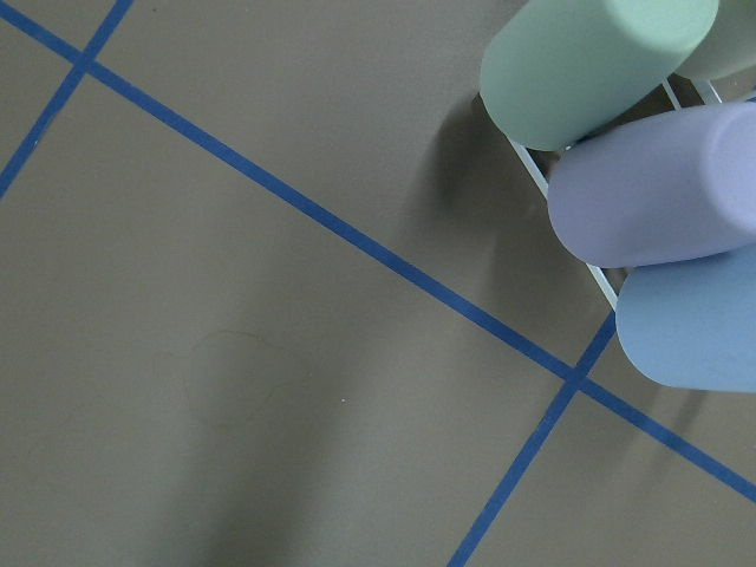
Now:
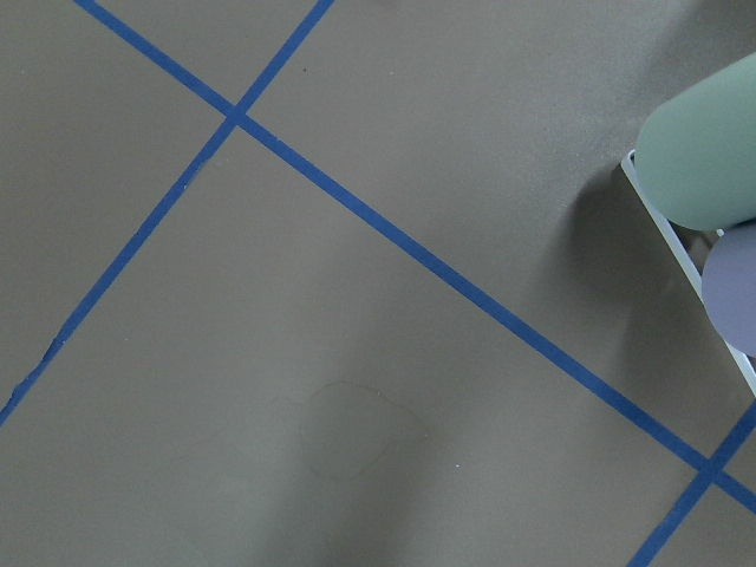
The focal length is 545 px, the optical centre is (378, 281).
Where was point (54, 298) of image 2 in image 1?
out of view
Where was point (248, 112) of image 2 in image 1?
[97, 58]
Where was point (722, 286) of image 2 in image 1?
[563, 202]
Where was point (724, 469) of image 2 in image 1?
[588, 376]
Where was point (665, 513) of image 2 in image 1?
[537, 422]
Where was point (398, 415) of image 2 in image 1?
[282, 357]
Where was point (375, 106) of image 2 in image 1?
[232, 45]
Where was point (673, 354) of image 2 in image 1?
[538, 274]
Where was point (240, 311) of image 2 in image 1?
[109, 269]
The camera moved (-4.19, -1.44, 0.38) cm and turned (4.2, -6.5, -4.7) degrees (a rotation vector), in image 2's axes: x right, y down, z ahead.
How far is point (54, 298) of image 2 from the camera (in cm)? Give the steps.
In image 1: out of view, so can't triangulate
Estimated depth ≈ 40.0 cm
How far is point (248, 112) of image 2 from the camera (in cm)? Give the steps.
In image 1: (97, 58)
Lens distortion: small
Corrected for the turn = (97, 58) rotated by (-4.2, 6.5, 4.7) degrees = (193, 95)
Shift in x = 193 − 248 = -55 px
Pixels from centre = 193 − 378 = -185 px
Depth = (focal length × move right − pixels from centre × move ahead) / shift = (545 × (-4.19) − (-185) × 0.38) / (-55) = (-2283.55 − (-70.3)) / (-55) = -2213.25 / (-55) = 40.2 cm
